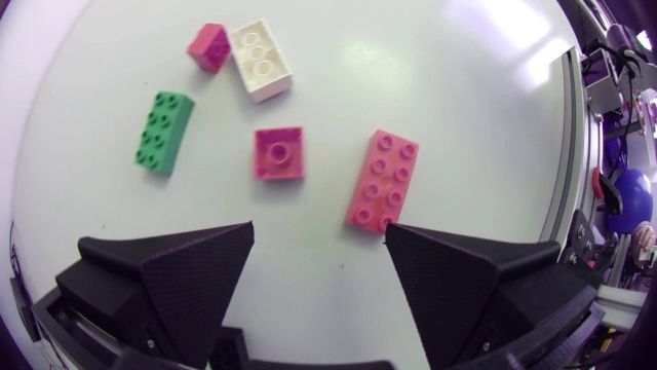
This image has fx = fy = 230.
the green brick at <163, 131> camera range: 14.9 centimetres
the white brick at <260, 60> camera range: 15.2 centimetres
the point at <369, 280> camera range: 15.2 centimetres
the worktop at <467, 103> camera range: 16.7 centimetres
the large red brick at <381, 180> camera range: 14.1 centimetres
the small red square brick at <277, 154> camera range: 14.4 centimetres
